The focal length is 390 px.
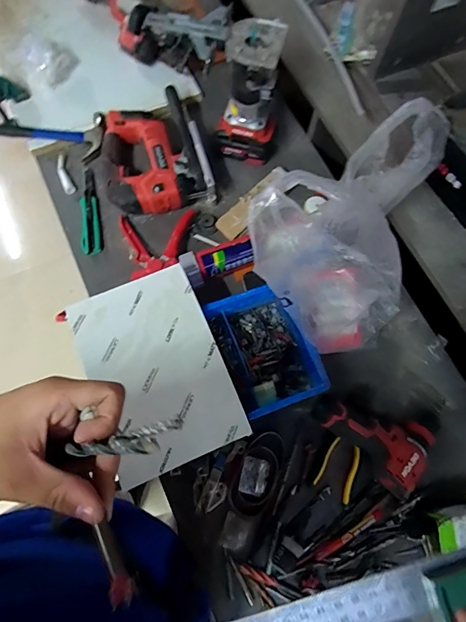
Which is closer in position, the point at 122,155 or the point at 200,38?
the point at 200,38

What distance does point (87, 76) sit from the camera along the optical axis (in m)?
0.893

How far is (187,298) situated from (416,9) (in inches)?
24.81

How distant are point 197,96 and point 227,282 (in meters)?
0.458

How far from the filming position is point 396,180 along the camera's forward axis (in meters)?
0.617

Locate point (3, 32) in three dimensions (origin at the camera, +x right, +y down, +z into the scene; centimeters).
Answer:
(-52.7, -63.9, 90.4)

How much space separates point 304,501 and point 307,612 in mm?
462

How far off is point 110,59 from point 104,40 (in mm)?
45

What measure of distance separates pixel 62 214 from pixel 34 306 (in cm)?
86.3

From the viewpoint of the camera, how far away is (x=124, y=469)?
559 millimetres

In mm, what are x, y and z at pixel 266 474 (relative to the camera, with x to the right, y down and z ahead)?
(55, 268, 646)

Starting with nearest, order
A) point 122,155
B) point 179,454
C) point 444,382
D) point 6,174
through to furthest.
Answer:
point 179,454 < point 444,382 < point 122,155 < point 6,174

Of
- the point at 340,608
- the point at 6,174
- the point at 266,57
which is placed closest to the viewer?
the point at 340,608

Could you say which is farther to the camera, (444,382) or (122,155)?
(122,155)

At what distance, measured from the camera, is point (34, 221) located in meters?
1.770

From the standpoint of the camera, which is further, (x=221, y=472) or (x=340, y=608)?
(x=221, y=472)

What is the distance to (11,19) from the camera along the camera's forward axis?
88.9 centimetres

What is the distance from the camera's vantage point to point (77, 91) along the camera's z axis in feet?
2.939

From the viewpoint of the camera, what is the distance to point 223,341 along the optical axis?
68.2 centimetres

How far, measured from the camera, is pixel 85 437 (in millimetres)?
249

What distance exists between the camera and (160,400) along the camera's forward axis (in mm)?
598

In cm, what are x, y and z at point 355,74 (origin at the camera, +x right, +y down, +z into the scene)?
(25.0, -48.4, 80.7)

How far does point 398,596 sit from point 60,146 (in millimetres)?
921
